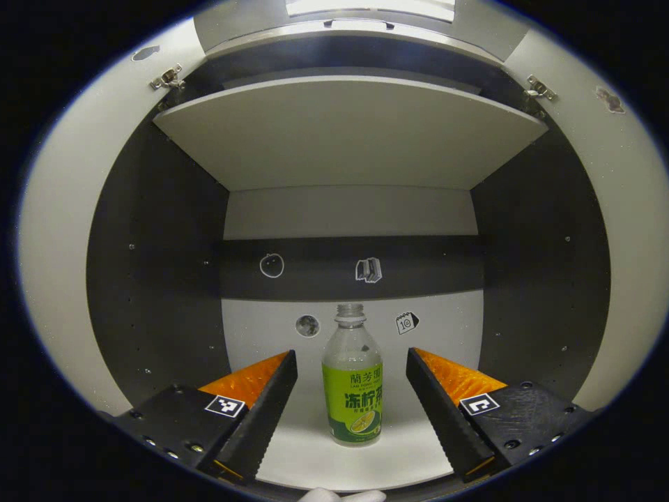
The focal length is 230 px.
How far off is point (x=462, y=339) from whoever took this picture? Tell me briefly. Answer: From the lens, point (x=462, y=339) is about 32.9 centimetres away.
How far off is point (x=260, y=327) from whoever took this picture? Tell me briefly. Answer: From the lens, point (x=260, y=327) is about 33.1 centimetres away.
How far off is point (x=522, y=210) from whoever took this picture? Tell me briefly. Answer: From the lens, point (x=522, y=210) is about 22.8 centimetres away.
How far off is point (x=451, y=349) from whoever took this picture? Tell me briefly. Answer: From the lens, point (x=451, y=349) is about 32.6 centimetres away.
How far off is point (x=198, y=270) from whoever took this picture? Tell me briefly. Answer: From the lens, point (x=198, y=270) is about 28.3 centimetres away.
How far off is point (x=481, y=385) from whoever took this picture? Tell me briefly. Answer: From the lens, point (x=481, y=385) is about 7.4 centimetres away.
